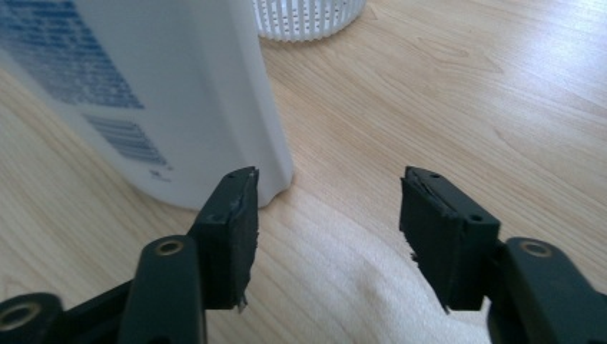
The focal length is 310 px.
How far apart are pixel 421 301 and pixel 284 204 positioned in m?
0.081

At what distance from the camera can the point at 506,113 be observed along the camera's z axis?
189 mm

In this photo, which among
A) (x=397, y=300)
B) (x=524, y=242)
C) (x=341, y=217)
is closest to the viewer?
(x=524, y=242)

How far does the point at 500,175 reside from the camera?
0.169 metres

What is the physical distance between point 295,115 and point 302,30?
0.063 metres

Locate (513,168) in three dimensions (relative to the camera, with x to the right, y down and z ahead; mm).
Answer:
(117, -2, 171)

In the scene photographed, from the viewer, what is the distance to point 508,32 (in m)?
0.225

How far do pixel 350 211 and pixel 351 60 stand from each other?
0.115 m

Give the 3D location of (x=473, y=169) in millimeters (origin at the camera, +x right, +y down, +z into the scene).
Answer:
(95, -2, 172)

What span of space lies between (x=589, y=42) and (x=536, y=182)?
130 mm

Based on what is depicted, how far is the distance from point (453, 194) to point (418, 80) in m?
0.144

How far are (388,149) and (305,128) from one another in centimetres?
5.2

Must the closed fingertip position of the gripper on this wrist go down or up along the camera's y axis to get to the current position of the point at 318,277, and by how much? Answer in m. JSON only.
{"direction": "down", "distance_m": 0.042}

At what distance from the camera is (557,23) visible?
0.227 meters

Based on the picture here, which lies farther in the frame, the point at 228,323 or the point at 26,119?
the point at 26,119

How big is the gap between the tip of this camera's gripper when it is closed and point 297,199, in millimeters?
58

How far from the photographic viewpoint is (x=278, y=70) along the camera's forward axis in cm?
21.9

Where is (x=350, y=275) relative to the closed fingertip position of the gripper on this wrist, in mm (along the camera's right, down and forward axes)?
(14, 41, 36)

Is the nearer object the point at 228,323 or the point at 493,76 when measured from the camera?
the point at 228,323

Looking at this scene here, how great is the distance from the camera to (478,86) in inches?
7.92

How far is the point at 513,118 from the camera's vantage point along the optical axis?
0.187 metres

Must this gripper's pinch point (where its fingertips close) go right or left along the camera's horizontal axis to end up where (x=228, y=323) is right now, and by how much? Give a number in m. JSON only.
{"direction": "left", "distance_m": 0.043}

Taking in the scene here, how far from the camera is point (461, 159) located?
175 mm

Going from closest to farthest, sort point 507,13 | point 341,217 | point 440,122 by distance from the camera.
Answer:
point 341,217, point 440,122, point 507,13

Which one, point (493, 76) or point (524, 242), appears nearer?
point (524, 242)

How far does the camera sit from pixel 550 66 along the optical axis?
20.6 centimetres

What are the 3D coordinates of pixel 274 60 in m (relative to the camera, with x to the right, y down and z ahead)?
(-0.020, -0.081, 0.225)
